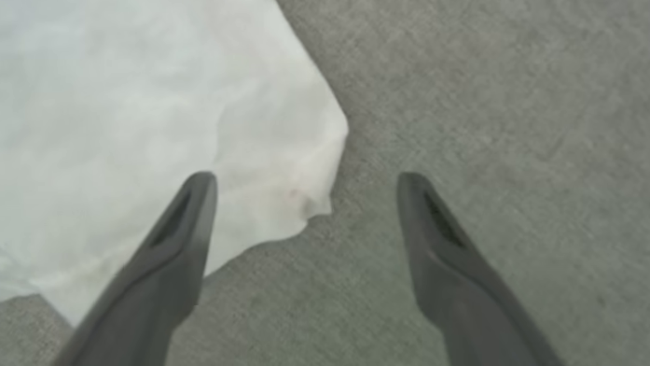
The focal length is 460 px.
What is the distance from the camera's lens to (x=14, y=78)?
0.09m

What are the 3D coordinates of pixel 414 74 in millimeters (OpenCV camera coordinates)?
(26, -32, 131)

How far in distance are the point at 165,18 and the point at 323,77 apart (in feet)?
0.15

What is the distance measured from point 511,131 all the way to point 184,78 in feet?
0.31

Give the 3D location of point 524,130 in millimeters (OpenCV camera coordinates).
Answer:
(60, -16, 138)

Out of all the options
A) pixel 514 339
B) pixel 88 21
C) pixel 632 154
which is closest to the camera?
pixel 514 339

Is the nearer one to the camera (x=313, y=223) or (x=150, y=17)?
(x=150, y=17)

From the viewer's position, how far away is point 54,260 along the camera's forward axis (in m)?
0.10

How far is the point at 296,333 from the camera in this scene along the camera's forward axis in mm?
137

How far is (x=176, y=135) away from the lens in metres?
0.11

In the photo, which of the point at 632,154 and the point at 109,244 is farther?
the point at 632,154

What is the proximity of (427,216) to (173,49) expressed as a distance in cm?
6.8

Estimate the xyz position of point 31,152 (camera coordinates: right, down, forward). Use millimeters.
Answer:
(-67, -7, 100)

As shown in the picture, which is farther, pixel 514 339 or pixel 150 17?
pixel 150 17

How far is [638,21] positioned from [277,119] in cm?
11.7

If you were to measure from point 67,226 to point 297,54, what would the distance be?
7.0 cm

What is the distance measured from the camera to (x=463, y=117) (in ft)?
0.44

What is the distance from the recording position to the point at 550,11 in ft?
0.44

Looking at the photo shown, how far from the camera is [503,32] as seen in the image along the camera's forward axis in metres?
0.13

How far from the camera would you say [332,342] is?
138 millimetres

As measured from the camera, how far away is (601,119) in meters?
0.14

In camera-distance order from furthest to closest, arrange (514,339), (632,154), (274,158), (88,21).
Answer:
(632,154)
(274,158)
(88,21)
(514,339)
